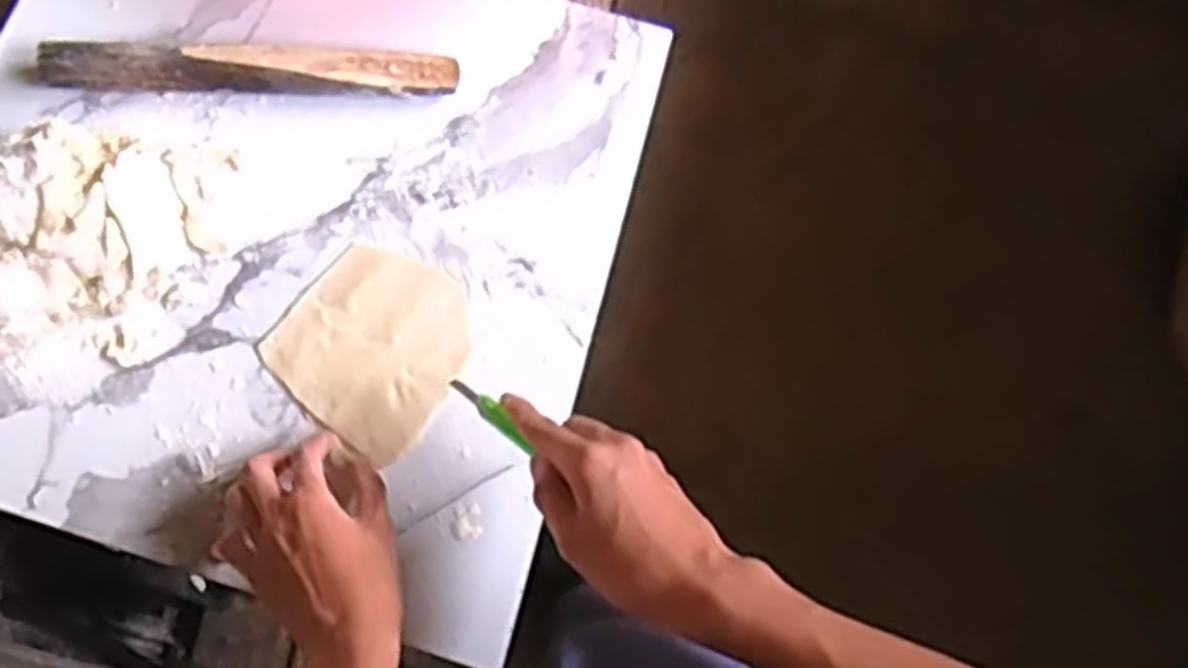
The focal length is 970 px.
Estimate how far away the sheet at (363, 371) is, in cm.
66.8
